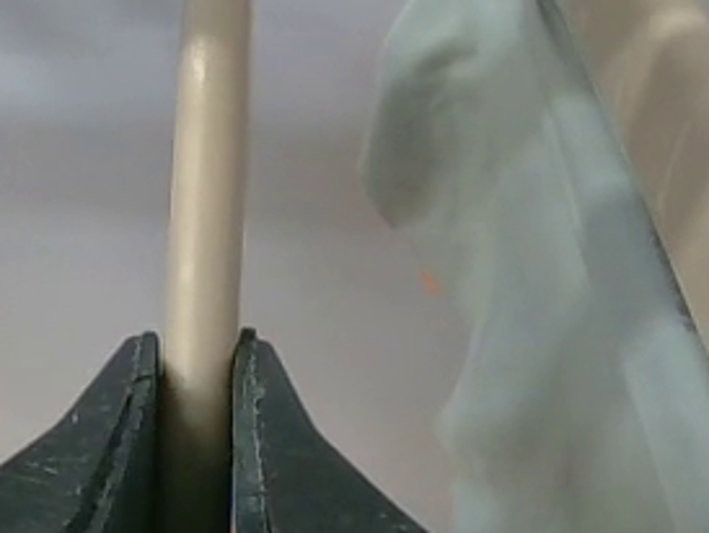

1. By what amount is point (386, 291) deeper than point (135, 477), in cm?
32.4 cm
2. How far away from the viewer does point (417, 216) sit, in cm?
36.2 cm
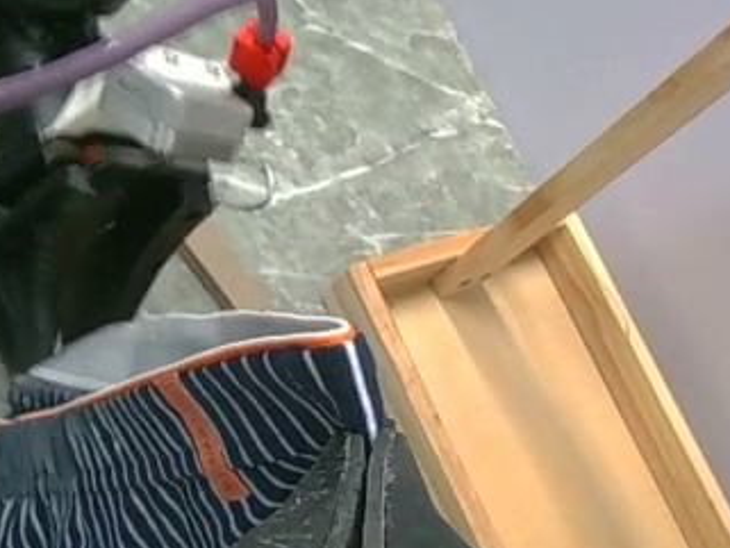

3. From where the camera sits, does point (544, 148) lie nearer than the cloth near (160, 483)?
no
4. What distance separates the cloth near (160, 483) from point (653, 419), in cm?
61.2 cm
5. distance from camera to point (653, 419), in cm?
73.5 cm
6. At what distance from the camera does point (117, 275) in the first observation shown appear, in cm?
43.1 cm
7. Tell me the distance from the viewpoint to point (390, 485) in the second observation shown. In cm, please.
11.4 cm
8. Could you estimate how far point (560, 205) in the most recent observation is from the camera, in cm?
61.6 cm
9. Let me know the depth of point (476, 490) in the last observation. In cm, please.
66.6 cm
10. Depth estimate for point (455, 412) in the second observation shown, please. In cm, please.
68.8 cm
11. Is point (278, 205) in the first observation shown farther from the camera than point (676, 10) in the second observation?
no
